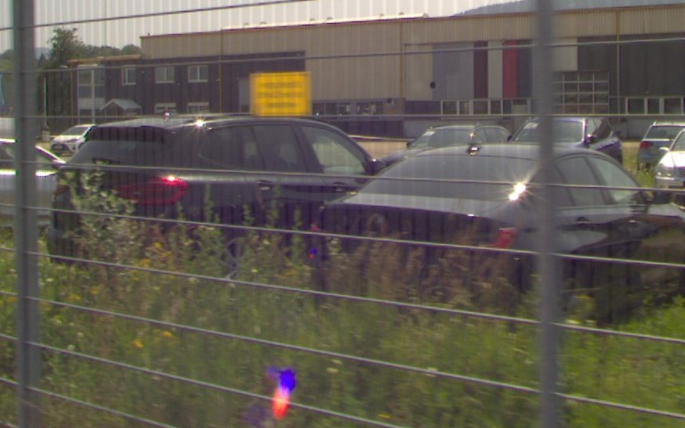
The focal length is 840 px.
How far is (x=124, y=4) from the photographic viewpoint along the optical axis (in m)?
3.35

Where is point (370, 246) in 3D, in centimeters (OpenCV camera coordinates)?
(18, 19, 547)

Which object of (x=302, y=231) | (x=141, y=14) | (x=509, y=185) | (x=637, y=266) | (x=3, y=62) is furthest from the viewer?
(x=637, y=266)

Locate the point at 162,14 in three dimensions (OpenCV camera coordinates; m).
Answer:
(-0.71, -0.76, 3.23)

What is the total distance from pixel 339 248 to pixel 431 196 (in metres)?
2.84

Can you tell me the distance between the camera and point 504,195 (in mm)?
2560

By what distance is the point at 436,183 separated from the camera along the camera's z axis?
270 centimetres

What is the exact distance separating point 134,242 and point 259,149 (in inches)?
107

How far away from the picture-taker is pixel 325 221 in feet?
19.6

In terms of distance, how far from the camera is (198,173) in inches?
127

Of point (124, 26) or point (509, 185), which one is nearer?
point (509, 185)

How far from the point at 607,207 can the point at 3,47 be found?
2793mm

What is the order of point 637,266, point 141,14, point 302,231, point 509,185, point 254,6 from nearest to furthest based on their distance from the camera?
point 509,185 < point 254,6 < point 141,14 < point 302,231 < point 637,266

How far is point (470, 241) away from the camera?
15.1 ft

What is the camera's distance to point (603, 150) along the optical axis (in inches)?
95.7

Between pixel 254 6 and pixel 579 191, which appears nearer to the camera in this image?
pixel 579 191

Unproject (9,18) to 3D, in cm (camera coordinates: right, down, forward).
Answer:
(-153, -86, 377)

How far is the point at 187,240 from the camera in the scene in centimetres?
547

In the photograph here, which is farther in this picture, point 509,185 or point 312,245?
point 312,245

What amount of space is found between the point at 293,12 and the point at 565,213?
1147 mm

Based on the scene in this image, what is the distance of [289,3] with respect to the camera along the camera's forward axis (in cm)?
289

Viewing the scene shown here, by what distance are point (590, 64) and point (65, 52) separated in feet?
7.28

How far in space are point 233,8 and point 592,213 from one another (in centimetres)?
150
